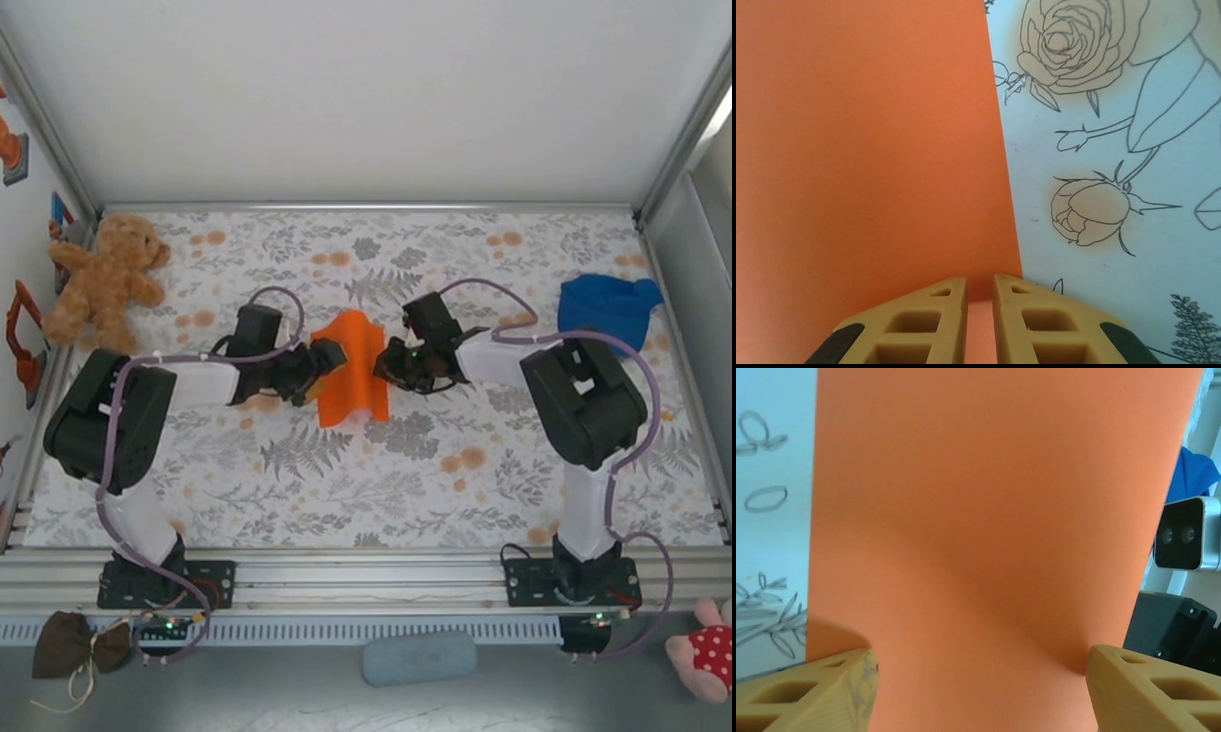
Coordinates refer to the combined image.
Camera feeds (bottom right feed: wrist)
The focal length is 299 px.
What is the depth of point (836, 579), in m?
0.078
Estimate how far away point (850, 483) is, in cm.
7.3
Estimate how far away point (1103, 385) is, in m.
0.086
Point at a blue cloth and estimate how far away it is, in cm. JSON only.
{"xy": [1195, 475], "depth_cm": 42.9}
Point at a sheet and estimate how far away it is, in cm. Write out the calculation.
Location: (993, 535)
Edges: (810, 550), (1149, 550)
Apparent size = 1149 - 810 = 339 px
Real size: about 10.4 cm
Depth = focal length * real size / apparent size = 299 * 10.4 / 339 = 9.2 cm
